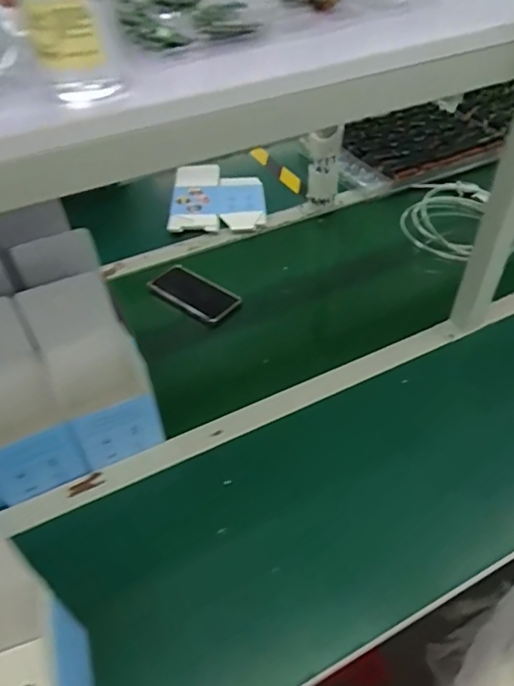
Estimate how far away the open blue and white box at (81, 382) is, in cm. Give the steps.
Opposite edges: (58, 280), (132, 455)
Physical size: about 23.9 cm
Size in pixels = sqrt((132 - 58)^2 + (455 - 280)^2) = 190 px
Focal length: about 520 px
Depth = focal length * physical size / size in pixels = 520 * 23.9 / 190 = 65.4 cm
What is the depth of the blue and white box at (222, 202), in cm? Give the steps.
Opposite edges: (171, 200), (265, 199)
Physical size: about 21.1 cm
Size in pixels = sqrt((265 - 171)^2 + (200 - 199)^2) = 94 px
Depth = focal length * physical size / size in pixels = 520 * 21.1 / 94 = 116.7 cm
